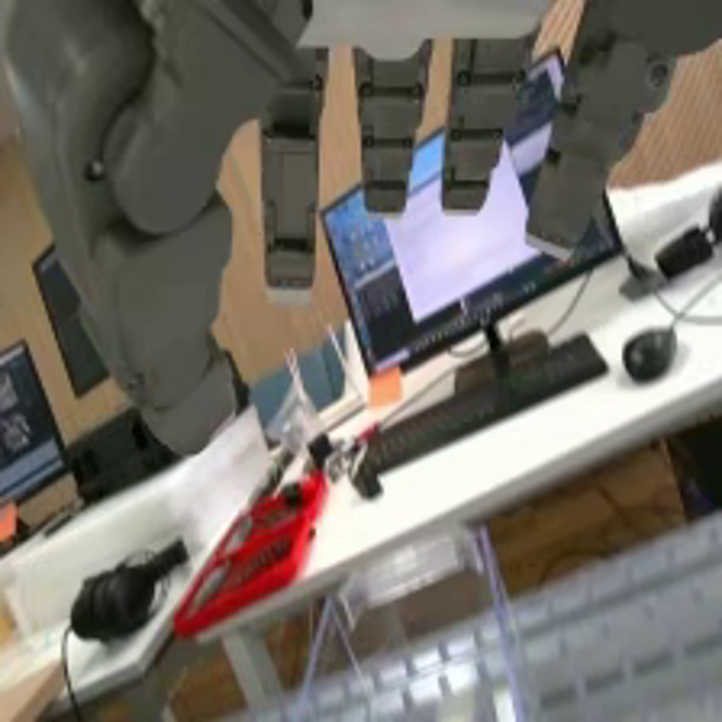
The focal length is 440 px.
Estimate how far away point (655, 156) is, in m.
2.14
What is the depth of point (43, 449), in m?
1.28
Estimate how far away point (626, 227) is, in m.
0.88
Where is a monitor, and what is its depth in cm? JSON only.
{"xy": [30, 446], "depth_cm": 127.4}
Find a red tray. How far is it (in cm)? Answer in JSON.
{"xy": [246, 568], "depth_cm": 70.2}
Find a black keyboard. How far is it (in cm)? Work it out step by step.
Pixel: (565, 365)
Endpoints: (353, 476), (595, 348)
Size in pixels = sqrt((595 - 353)**2 + (476 - 348)**2) = 274 px
True size ~ 43.2 cm
Distance from the camera = focal length * true size / size in pixels = 440 * 43.2 / 274 = 69.4 cm
